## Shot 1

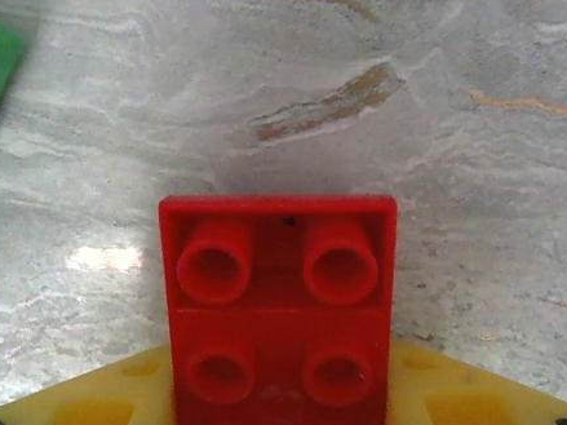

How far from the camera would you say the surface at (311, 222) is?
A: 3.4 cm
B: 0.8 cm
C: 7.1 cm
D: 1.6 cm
C

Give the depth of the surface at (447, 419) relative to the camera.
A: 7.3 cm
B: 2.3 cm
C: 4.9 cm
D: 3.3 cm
A

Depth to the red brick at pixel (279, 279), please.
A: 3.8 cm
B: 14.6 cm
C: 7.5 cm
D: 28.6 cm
C

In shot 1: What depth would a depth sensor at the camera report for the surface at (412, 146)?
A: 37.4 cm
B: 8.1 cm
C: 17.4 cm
B

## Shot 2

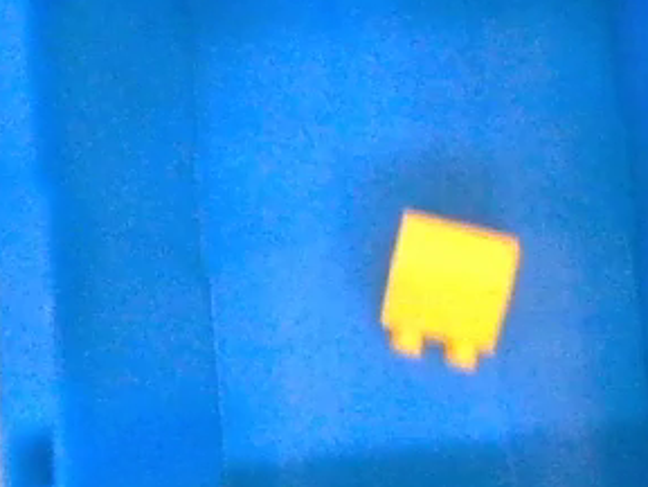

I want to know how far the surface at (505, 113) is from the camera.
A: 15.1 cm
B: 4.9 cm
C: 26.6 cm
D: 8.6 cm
C

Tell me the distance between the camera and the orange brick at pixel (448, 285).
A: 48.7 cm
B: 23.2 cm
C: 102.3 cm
B

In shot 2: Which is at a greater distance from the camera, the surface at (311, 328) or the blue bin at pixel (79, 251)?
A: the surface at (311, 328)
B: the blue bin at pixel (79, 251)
A

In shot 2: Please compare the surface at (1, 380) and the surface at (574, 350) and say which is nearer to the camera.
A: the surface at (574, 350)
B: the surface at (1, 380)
B

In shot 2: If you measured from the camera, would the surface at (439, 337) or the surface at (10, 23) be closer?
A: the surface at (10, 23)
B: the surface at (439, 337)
A

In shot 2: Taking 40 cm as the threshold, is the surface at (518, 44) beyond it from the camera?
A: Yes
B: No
B

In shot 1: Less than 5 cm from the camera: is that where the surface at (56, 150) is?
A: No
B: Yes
A

